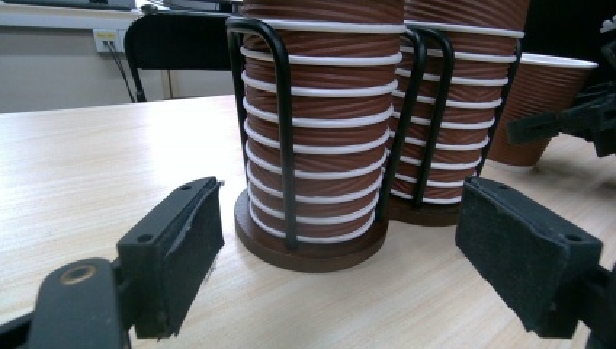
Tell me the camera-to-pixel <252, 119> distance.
It's roughly 17.3 cm from the lens.

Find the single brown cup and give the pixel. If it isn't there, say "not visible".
<541, 109>

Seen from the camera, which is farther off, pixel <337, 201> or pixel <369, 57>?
It's pixel <337, 201>.

